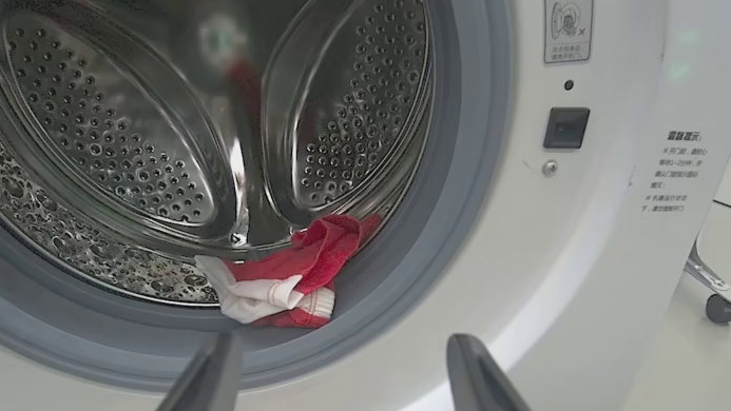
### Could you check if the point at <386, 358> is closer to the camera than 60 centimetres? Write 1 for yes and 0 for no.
1

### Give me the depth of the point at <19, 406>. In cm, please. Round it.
28 centimetres

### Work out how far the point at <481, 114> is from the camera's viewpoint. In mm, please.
266 millimetres

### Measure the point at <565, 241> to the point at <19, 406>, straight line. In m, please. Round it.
0.33 metres

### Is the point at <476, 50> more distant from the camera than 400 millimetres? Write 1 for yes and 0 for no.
0

